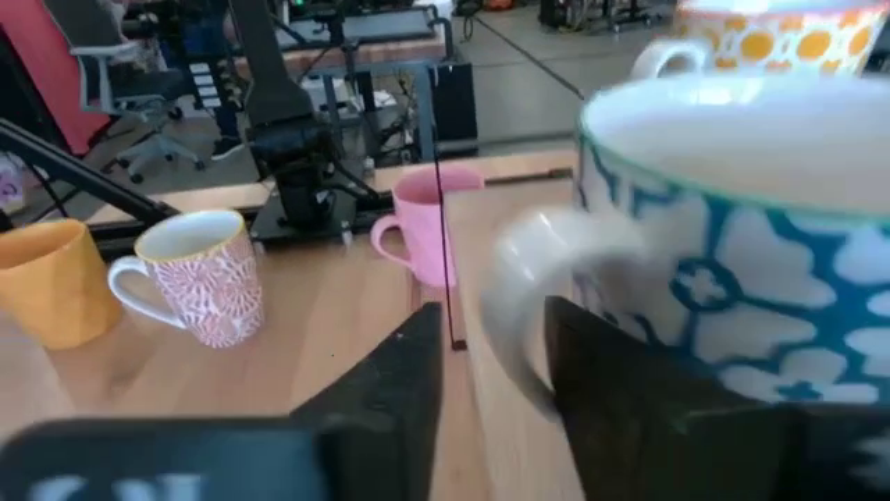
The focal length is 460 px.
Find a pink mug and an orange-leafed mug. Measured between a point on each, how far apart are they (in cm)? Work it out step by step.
Pink mug: at (415, 220), depth: about 40.8 cm
Orange-leafed mug: at (60, 301), depth: about 39.6 cm
Offset in the image plane: about 32.0 cm
Depth offset = 40.8 - 39.6 = 1.2 cm
Total distance = sqrt(offset in the image plane^2 + depth offset^2) = sqrt(32.0^2 + 1.2^2) = 32.0 cm
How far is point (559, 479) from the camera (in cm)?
13.6
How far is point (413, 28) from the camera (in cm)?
181.8
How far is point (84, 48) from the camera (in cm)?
299.7
